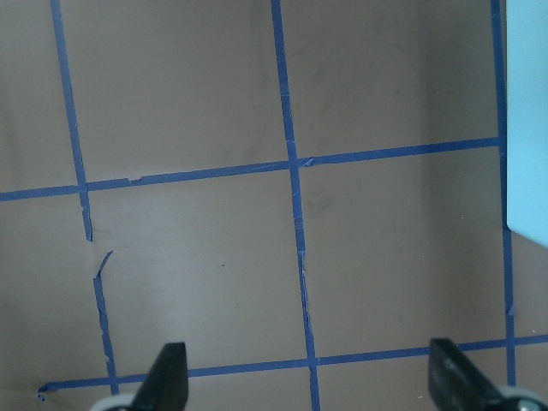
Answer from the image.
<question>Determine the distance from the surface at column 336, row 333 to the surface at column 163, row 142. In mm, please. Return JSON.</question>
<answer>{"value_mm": 305}</answer>
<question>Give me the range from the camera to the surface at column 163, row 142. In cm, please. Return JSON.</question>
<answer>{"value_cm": 45.7}</answer>
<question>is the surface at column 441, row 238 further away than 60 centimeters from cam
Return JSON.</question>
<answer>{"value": false}</answer>
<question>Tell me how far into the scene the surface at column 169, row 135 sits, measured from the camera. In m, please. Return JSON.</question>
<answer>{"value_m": 0.456}</answer>
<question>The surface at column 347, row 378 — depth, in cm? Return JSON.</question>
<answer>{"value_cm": 49.0}</answer>
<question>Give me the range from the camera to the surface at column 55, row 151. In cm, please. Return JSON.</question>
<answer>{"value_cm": 46.0}</answer>
